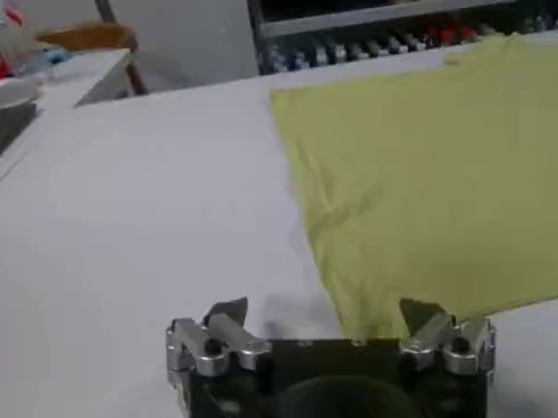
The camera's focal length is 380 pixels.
(1) Give me the depth of the spot at pixel (391,265). (Unit: metres)
Solution: 0.257 m
(2) Could you estimate how far the spot at pixel (451,255) is from the camera? (Unit: metres)
Solution: 0.255 m
(3) In this picture, how far from the camera is the spot at pixel (447,289)? (Unit: metres)
Solution: 0.233 m
(4) I'm trying to figure out if the spot at pixel (182,170) or the spot at pixel (413,208) is closer to the camera. Which?
Solution: the spot at pixel (413,208)
(5) please estimate depth for the spot at pixel (14,358)
(Unit: metres)
Solution: 0.250 m
(6) Now find how far the spot at pixel (413,208) is from the spot at pixel (447,289). (Unit: metres)
Solution: 0.085 m
(7) What's the z-distance of the spot at pixel (86,356) from the camera? (Unit: metres)
Solution: 0.241 m
